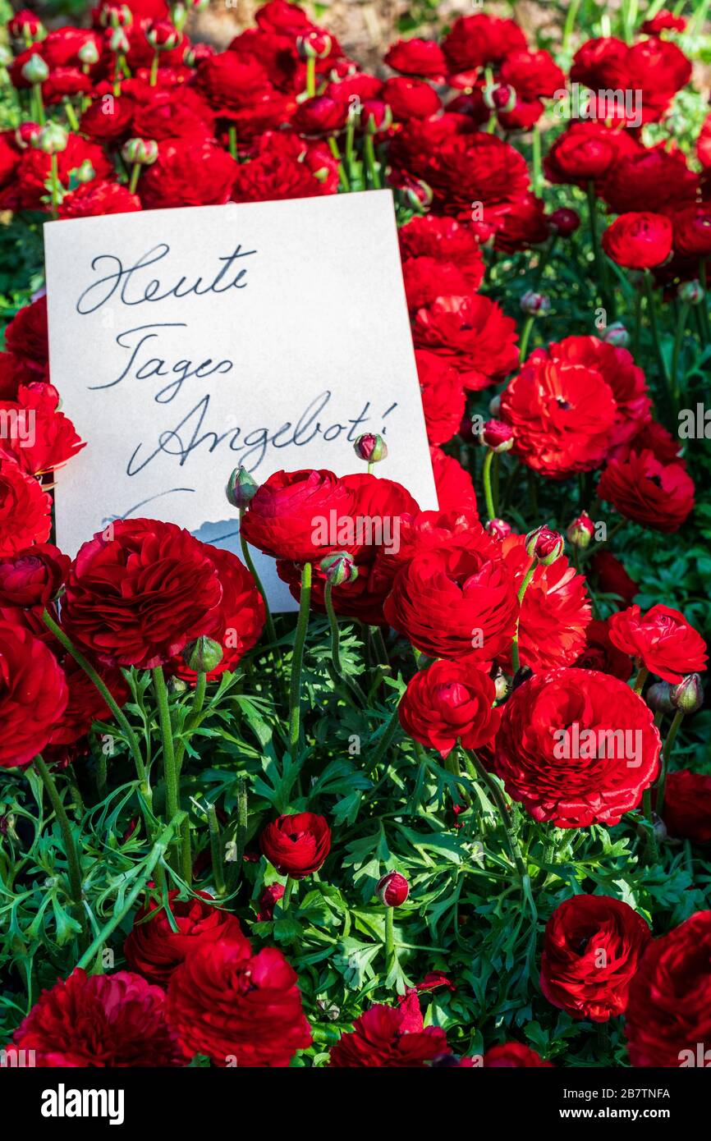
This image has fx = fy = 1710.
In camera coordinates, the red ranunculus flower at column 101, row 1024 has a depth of 71 cm.
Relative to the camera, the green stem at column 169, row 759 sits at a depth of 81 cm.
